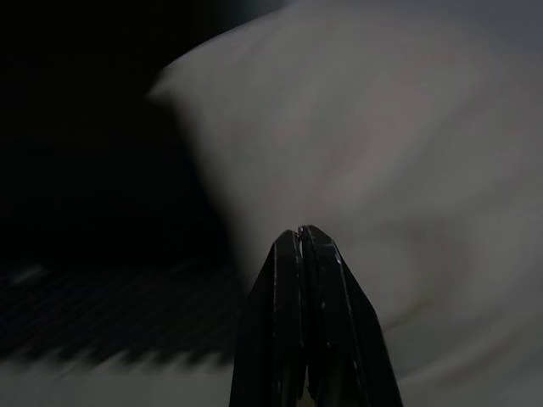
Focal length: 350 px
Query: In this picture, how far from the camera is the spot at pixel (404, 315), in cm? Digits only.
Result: 10.3
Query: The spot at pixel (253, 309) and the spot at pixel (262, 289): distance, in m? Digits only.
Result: 0.006
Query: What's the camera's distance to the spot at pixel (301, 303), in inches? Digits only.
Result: 3.0
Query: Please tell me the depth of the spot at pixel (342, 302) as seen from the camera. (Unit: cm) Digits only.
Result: 7.4
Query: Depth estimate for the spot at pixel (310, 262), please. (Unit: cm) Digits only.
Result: 8.5
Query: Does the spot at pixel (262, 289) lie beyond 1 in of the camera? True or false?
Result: True.
